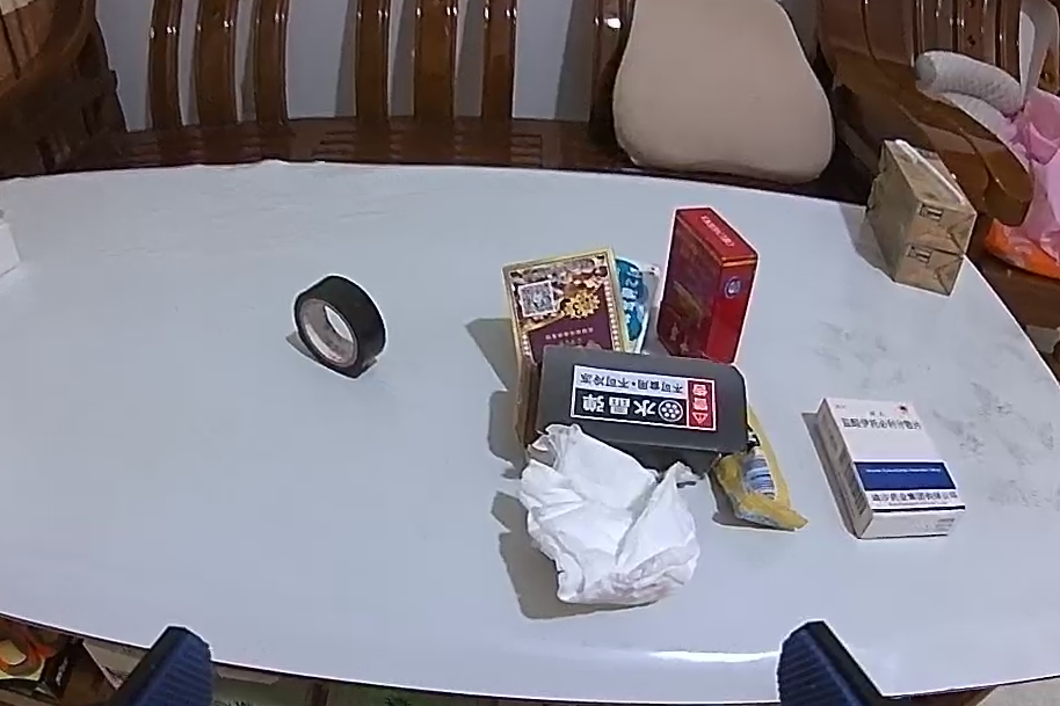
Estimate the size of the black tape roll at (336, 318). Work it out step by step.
Physical span ≈ 5.4 cm
Edge pixels: (308, 288), (371, 363)
Span in pixels = √((371 − 308)² + (363 − 288)²) = 98 px
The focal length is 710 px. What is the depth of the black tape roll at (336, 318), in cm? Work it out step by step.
Distance from the camera = focal length × physical span / span in pixels = 710 × 5.4 / 98 = 39.1 cm
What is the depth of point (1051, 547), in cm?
30.8
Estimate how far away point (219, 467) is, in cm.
34.5
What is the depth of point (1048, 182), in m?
0.866
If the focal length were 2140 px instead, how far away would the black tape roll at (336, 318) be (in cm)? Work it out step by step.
Distance from the camera = focal length × physical span / span in pixels = 2140 × 5.4 / 98 = 117.9 cm
